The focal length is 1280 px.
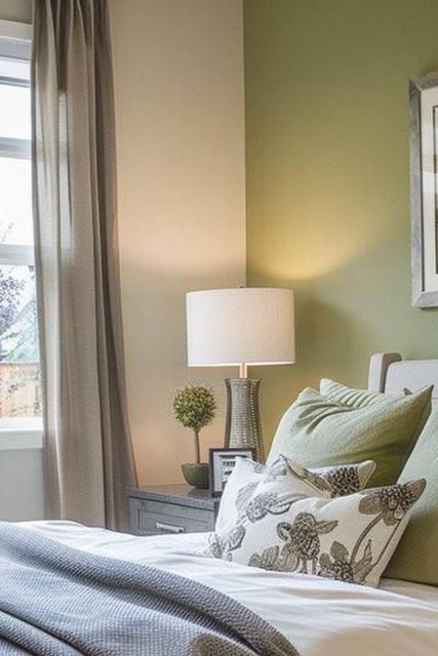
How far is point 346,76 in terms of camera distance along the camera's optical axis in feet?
16.6

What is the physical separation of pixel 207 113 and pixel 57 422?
1534mm

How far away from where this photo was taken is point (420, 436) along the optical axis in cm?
345

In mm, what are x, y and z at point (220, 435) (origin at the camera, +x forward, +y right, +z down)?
(5608, 4, 471)

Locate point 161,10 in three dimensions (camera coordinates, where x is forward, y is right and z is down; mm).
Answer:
(5482, -239, -1330)

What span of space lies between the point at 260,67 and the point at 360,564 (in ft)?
10.2

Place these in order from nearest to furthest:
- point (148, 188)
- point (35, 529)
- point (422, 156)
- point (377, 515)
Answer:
point (377, 515) < point (35, 529) < point (422, 156) < point (148, 188)

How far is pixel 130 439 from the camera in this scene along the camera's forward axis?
17.2 ft

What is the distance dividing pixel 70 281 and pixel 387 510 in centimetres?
237

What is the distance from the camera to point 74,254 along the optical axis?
16.8 feet

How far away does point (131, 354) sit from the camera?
5.36 m

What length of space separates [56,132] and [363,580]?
2705 millimetres

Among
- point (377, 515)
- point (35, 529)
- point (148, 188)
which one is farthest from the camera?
point (148, 188)

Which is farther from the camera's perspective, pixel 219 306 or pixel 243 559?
pixel 219 306

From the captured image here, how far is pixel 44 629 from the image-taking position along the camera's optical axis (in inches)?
89.4

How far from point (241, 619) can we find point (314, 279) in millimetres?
3096

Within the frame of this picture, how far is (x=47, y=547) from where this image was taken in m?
2.83

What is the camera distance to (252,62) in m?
5.64

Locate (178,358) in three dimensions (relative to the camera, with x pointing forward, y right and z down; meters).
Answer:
(5.49, -0.17, 0.13)

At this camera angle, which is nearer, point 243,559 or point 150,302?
point 243,559

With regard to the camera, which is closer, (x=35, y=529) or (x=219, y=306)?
(x=35, y=529)

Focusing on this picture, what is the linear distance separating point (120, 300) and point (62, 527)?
1.69 metres

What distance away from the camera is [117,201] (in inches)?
210
